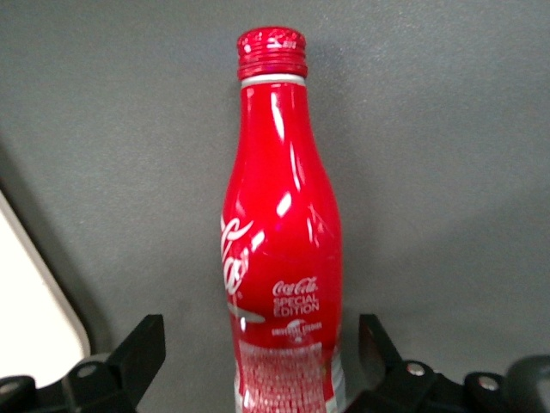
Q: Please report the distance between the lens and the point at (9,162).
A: Its depth is about 17.8 cm.
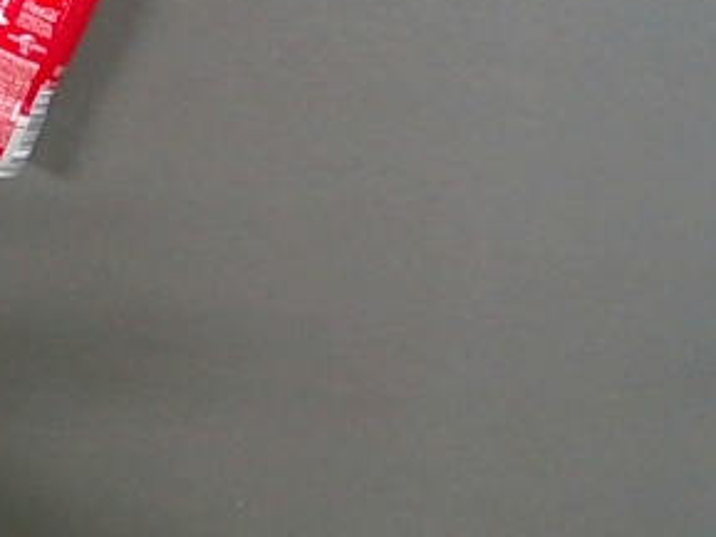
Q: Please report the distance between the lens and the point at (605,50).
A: Its depth is about 52.2 cm.
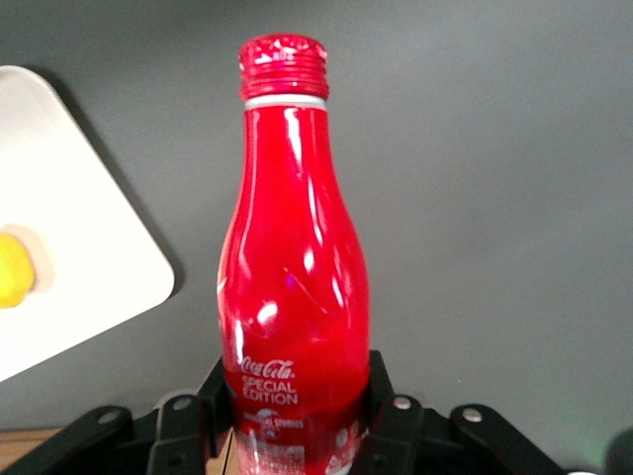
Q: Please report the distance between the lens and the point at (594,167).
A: Its depth is about 43.3 cm.
